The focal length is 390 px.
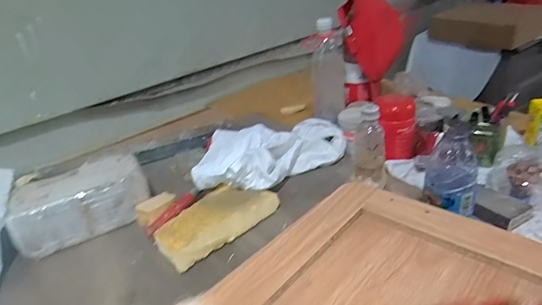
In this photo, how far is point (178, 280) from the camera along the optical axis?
600 millimetres

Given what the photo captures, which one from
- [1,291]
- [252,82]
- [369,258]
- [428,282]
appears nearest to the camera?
[428,282]

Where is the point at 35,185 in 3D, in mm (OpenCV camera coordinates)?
(-429, 61, 704)

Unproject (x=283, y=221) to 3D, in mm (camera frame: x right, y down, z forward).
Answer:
(22, 125, 701)

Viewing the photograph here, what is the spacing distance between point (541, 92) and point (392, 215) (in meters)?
1.354

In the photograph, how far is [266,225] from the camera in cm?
69.4

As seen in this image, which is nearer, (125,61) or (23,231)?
(23,231)

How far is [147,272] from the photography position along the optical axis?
62.5 cm

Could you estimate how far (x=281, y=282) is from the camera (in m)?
0.419

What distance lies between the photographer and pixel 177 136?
3.155ft

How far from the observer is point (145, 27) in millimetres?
1099

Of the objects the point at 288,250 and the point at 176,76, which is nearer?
the point at 288,250

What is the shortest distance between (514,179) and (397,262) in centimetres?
33.3

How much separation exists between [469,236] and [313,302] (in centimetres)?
19.2

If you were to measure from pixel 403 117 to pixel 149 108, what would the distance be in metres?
0.763

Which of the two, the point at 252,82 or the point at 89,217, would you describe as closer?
the point at 89,217

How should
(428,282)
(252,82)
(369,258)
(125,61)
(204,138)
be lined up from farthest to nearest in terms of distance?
(252,82)
(125,61)
(204,138)
(369,258)
(428,282)

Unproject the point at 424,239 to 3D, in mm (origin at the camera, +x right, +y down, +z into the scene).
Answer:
(182, 103, 463)

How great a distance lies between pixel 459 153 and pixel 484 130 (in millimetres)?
238

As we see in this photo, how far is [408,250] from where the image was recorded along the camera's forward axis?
1.496 feet

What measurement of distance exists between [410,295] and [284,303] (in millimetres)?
129

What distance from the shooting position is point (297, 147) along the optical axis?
806 millimetres

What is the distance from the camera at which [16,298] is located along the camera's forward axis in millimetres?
620
